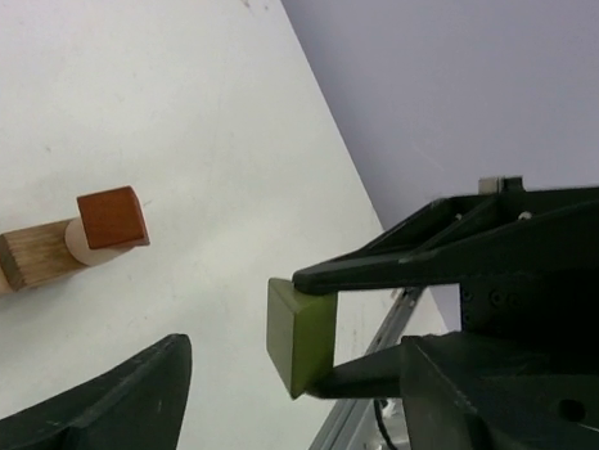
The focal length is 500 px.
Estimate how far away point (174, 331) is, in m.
0.40
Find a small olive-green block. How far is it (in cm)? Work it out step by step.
Position in the image: (300, 318)
Edge pixels: (296, 396), (303, 294)
Size in pixels = √((303 − 296)² + (396 − 294)²) = 102 px
True size ≈ 3.6 cm
Distance = focal length × true size ÷ size in pixels = 500 × 3.6 ÷ 102 = 17.6 cm
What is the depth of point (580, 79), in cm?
62.1
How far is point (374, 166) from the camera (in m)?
0.77
